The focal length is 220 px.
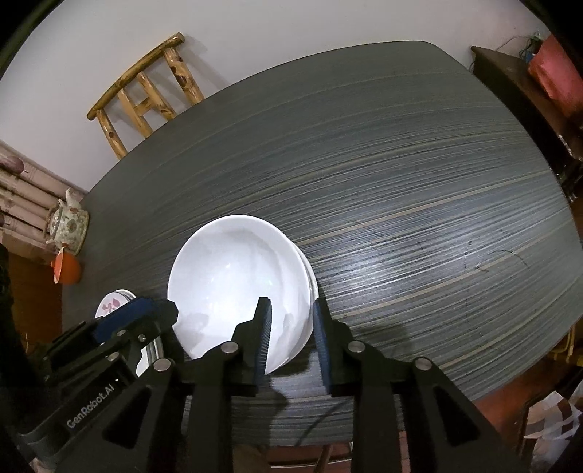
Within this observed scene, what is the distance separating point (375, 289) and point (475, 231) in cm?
11.6

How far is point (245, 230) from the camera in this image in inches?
5.91

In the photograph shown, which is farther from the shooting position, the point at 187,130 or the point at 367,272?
the point at 187,130

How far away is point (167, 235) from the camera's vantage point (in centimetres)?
28.0

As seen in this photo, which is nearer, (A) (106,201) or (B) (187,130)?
(B) (187,130)

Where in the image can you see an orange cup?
(67, 269)

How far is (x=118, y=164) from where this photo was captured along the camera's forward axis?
451 millimetres

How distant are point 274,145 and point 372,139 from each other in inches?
4.74

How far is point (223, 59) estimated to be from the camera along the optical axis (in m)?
0.43

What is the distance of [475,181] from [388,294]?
15.5 cm

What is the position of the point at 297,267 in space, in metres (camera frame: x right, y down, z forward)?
(0.005, 0.015, 0.139)

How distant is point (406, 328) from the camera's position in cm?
15.9

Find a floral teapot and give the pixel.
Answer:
[67, 222]

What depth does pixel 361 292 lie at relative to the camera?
0.18m

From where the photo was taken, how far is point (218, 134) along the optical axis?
0.32 metres

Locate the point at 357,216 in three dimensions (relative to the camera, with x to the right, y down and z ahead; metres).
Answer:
(0.063, -0.025, 0.203)

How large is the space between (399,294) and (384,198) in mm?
91

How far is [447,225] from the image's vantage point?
17.1 cm

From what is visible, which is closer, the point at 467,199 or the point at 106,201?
the point at 467,199
